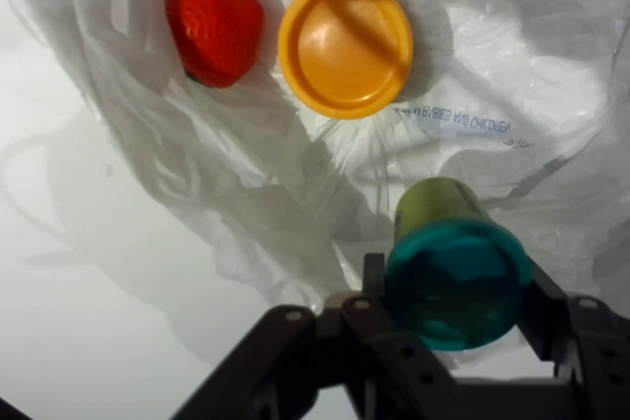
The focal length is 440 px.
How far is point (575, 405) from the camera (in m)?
0.09
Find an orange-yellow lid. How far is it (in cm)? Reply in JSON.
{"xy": [345, 46], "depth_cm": 16.5}
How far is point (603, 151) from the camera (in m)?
0.21
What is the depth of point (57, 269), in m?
0.33
